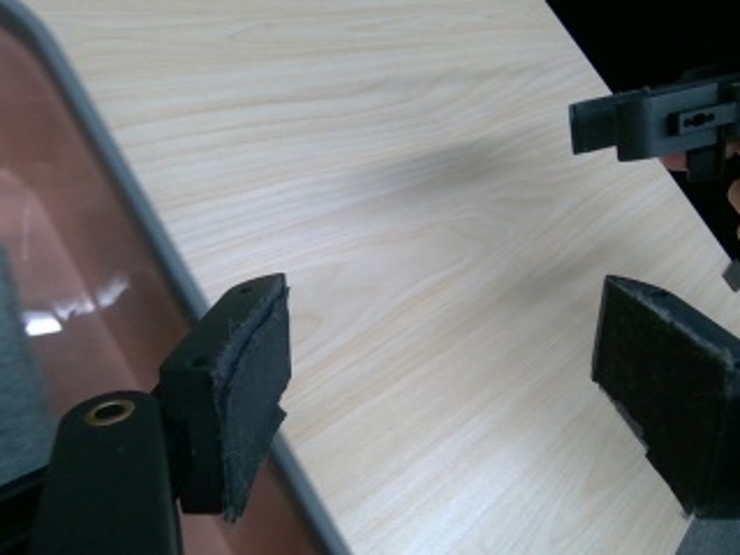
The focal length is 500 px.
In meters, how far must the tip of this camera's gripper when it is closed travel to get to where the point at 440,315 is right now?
0.19

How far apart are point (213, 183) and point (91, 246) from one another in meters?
0.08

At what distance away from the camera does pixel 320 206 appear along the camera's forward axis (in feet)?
0.96

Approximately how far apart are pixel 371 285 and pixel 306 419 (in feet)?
0.28

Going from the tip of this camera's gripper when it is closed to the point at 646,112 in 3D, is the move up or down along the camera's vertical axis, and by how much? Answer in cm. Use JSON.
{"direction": "up", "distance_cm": 7.2}

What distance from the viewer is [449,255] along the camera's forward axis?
322 millimetres

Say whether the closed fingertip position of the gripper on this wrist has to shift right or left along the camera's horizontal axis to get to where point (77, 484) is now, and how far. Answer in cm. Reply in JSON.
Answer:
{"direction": "left", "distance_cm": 4.6}

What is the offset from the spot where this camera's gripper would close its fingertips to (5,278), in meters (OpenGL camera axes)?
(-0.126, 0.007, -0.045)

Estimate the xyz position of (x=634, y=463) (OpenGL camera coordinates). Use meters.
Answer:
(0.174, -0.122, -0.318)

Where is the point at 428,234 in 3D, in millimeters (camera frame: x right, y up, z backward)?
(38, 28, -323)

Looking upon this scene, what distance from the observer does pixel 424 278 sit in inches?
12.02

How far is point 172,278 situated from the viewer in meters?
0.15

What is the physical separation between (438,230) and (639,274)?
0.20 metres

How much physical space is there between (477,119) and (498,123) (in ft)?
0.07

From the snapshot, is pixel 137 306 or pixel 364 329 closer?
pixel 137 306

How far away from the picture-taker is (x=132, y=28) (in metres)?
0.29

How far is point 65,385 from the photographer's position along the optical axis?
0.662 ft

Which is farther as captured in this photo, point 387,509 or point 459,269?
point 459,269

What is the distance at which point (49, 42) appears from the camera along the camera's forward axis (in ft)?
0.53

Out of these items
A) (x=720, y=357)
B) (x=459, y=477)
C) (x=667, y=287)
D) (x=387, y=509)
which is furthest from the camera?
(x=667, y=287)

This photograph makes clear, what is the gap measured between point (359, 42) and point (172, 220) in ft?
0.69

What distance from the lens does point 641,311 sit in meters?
0.08

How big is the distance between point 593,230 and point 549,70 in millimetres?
183

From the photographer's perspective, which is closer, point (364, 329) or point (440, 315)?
point (364, 329)

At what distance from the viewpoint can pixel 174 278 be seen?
148 millimetres

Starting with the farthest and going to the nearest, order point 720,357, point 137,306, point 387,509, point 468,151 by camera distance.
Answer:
point 468,151, point 387,509, point 137,306, point 720,357

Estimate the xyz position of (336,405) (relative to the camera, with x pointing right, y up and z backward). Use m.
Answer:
(-0.016, -0.063, -0.247)
